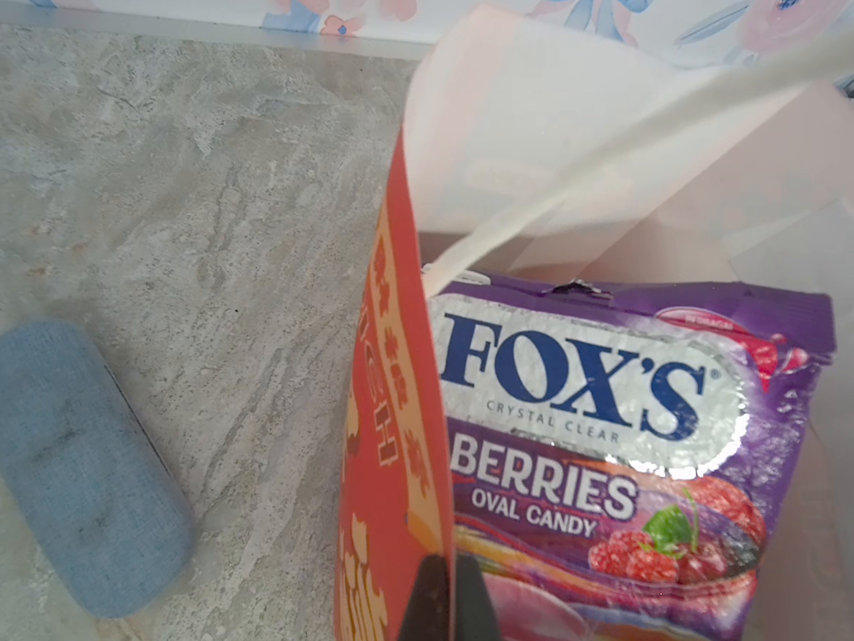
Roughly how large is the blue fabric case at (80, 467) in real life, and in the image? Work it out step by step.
Physical span ≈ 15.7 cm
Opposite edges: (1, 335), (156, 595)
Span in the image = √((156 − 1)² + (595 − 335)²) = 303 px
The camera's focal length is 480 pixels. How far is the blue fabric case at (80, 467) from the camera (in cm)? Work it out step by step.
Distance from the camera = focal length × physical span ÷ span in the image = 480 × 15.7 ÷ 303 = 24.9 cm
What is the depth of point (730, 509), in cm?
12.7
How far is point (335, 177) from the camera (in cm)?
39.8
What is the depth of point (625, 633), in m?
0.130
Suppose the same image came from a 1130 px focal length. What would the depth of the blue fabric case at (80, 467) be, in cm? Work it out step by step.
Distance from the camera = focal length × physical span ÷ span in the image = 1130 × 15.7 ÷ 303 = 58.6 cm
